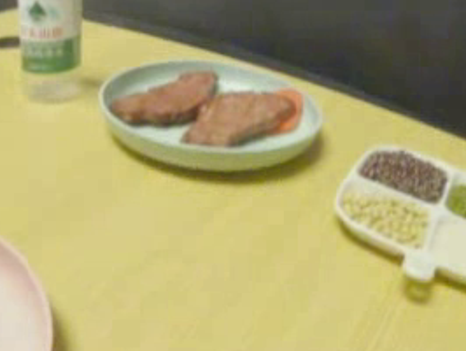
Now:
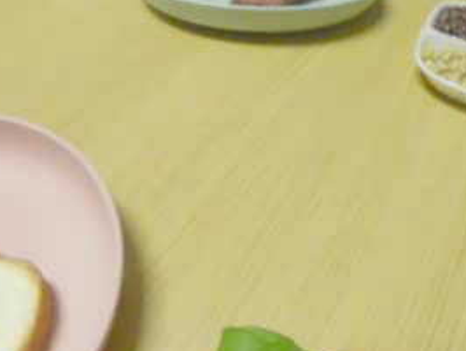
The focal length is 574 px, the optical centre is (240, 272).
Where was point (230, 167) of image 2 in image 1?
[154, 288]
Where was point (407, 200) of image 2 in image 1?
[302, 328]
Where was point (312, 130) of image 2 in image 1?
[231, 261]
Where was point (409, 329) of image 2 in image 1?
out of view
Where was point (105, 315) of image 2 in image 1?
out of view
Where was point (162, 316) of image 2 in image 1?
out of view
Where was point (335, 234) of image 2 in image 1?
out of view
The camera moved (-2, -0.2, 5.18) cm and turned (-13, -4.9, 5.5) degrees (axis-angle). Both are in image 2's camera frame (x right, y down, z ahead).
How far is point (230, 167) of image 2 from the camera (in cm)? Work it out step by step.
Same point in image 1: (154, 288)
Lens distortion: too large to triangulate
Depth by eye ≈ 29.9 cm
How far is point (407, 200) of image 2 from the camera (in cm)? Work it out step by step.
Same point in image 1: (302, 328)
Lens distortion: too large to triangulate
Depth by eye ≈ 28.7 cm
